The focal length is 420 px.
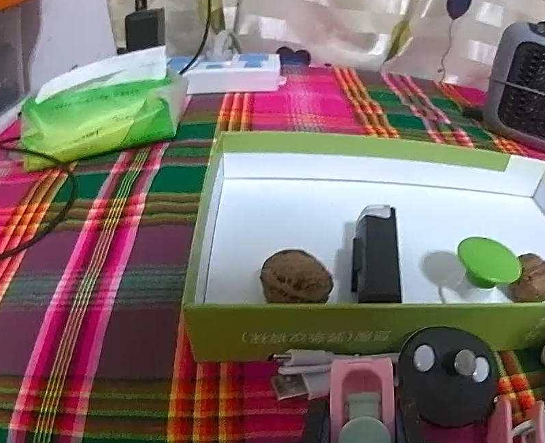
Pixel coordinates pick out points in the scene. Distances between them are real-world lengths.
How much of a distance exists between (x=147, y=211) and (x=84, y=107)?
0.452ft

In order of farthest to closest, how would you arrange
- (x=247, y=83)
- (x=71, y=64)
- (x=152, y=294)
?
(x=71, y=64) → (x=247, y=83) → (x=152, y=294)

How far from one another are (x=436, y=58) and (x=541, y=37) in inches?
8.17

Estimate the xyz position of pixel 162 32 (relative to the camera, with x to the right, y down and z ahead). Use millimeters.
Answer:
(-133, -219, 437)

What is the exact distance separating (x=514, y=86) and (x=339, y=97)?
7.25 inches

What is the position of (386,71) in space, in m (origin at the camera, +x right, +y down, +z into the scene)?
(0.146, -0.214, 0.542)

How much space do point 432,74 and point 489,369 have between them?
499 millimetres

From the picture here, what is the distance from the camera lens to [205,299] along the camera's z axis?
19.7 cm

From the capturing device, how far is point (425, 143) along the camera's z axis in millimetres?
268

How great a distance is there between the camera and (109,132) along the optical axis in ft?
1.012

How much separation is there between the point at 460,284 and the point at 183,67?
1.216 feet

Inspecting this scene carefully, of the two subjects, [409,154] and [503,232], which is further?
[409,154]

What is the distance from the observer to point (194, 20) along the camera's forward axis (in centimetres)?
48.8

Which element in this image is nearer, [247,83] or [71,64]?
[247,83]

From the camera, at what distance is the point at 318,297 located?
0.584 ft

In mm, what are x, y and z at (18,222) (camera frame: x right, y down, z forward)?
(-179, -8, 255)

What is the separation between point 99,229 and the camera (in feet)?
0.812

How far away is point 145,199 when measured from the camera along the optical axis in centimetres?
27.0

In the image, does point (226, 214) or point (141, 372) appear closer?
point (141, 372)

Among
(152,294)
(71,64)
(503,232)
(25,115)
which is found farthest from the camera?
(71,64)

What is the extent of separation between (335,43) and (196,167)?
32.3cm

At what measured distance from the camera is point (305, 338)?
0.160 meters

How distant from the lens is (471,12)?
0.465 metres
